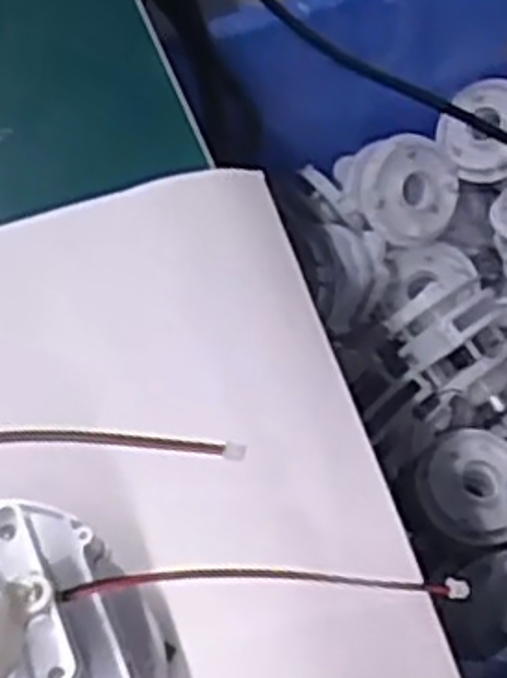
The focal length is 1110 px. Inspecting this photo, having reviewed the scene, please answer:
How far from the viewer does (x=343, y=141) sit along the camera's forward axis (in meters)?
0.74

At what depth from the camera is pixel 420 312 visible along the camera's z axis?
2.144ft

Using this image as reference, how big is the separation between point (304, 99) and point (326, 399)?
0.42m

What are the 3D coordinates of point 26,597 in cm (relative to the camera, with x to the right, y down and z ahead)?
(-4.6, 5.2, 23.0)

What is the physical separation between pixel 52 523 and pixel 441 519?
15.91 inches

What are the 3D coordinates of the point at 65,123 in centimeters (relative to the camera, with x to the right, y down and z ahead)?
(-6.9, -8.0, 41.1)

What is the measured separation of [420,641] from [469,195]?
510 millimetres

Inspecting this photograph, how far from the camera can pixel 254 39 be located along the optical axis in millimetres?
652

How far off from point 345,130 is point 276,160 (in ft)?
0.20

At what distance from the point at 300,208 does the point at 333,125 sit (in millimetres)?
72

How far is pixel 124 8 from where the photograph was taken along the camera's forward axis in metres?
0.41

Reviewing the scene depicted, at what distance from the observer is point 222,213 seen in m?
0.35

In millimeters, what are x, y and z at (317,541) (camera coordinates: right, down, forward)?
(17, 53, 291)

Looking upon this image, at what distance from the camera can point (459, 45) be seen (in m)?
0.71

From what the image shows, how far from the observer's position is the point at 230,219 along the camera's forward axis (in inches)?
13.95

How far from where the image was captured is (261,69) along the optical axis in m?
0.68

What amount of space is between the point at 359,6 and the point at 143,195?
33.6cm

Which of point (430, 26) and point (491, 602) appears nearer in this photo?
point (491, 602)

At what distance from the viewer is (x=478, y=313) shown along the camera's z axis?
649 millimetres
